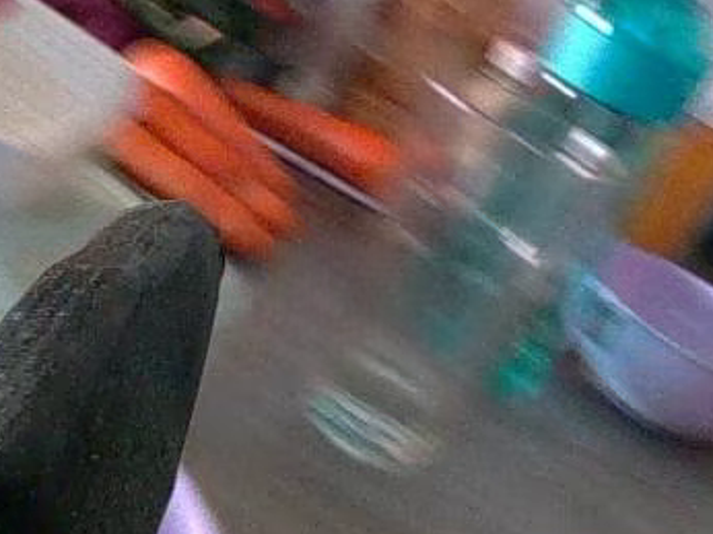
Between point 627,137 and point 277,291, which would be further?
point 277,291

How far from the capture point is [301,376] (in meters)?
0.364

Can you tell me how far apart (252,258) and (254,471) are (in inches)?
5.71

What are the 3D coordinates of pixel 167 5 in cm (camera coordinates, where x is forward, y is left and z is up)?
(57.3, 13.1, 18.3)

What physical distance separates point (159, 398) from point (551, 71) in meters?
0.313

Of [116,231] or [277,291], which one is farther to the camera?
[277,291]

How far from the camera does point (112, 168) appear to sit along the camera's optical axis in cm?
42.6

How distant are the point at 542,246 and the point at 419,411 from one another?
0.266 feet

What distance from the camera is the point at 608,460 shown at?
40.8cm

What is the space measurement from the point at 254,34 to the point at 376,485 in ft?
1.203

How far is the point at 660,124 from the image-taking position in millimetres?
343

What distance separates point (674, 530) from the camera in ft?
1.245

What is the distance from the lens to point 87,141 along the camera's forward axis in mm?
313

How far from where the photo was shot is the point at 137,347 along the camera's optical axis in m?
0.075

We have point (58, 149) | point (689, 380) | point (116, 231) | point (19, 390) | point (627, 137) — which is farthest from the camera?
point (689, 380)

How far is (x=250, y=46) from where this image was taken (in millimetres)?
588

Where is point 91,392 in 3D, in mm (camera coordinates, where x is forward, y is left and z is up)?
(67, 21, -10)

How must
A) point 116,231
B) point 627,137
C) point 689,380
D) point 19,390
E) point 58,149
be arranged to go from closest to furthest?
1. point 19,390
2. point 116,231
3. point 58,149
4. point 627,137
5. point 689,380

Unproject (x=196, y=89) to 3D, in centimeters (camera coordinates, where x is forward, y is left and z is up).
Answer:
(50.3, 9.7, 10.8)

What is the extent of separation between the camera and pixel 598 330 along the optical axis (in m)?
0.434

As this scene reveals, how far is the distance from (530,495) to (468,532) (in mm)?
48

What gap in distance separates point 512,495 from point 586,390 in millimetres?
126

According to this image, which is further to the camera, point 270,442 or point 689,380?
point 689,380
